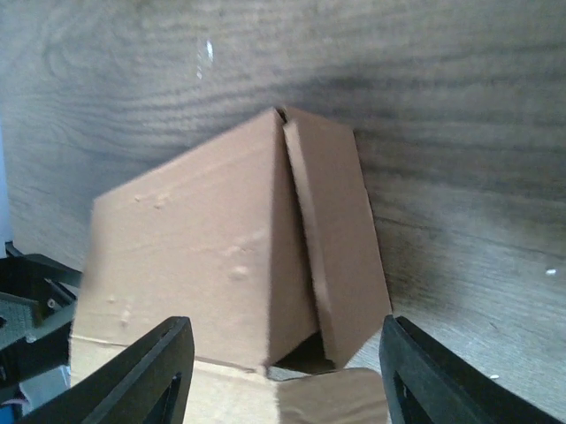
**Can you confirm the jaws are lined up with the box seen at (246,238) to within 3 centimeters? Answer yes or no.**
yes

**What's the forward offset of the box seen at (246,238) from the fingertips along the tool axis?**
~3.9 centimeters

